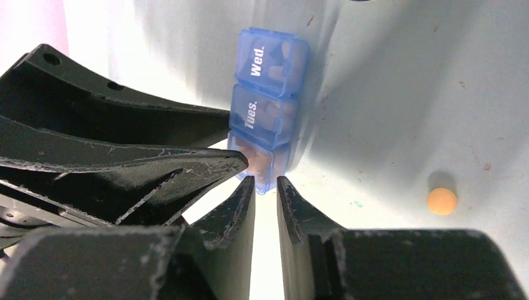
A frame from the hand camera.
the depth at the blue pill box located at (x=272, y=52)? 5.3 in
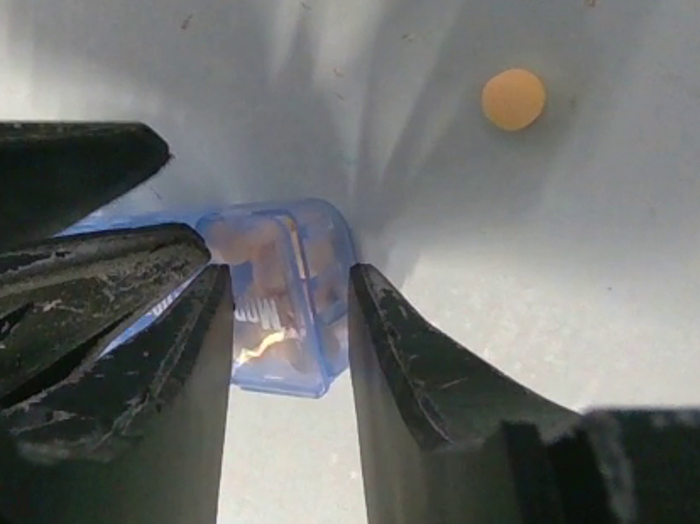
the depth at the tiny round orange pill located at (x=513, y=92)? 5.0 in
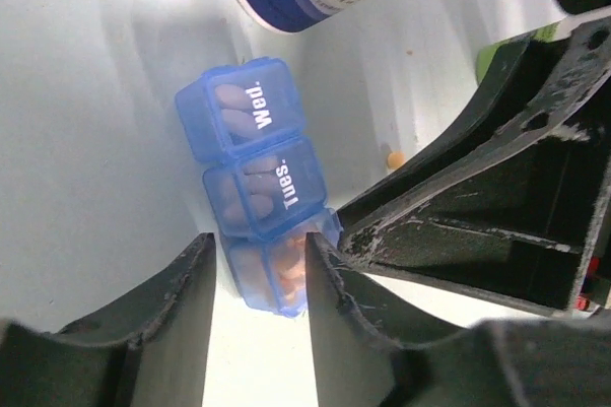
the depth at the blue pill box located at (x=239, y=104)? 5.5 in
